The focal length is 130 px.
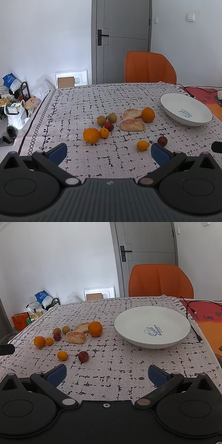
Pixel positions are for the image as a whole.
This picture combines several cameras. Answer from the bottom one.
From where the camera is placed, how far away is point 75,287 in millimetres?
1800

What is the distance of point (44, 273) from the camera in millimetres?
1701

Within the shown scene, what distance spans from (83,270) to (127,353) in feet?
5.651

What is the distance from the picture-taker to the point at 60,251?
1503 millimetres

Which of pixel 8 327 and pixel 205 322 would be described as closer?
pixel 205 322

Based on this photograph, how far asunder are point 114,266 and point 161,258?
0.666 meters

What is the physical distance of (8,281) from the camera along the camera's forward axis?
1.768m

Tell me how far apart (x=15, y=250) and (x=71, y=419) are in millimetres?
2673

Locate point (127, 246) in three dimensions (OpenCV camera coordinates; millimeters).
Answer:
(233, -1132, 1394)

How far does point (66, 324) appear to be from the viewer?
17.12 inches

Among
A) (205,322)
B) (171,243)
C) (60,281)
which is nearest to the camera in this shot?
(205,322)

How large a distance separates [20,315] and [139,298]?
2.347 m

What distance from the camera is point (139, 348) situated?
289mm

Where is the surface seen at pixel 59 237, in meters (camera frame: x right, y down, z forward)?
(-0.739, -1.421, 1.369)

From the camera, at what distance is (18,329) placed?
2.161 m

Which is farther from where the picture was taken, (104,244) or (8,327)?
(8,327)

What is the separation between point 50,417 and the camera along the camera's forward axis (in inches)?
1.61
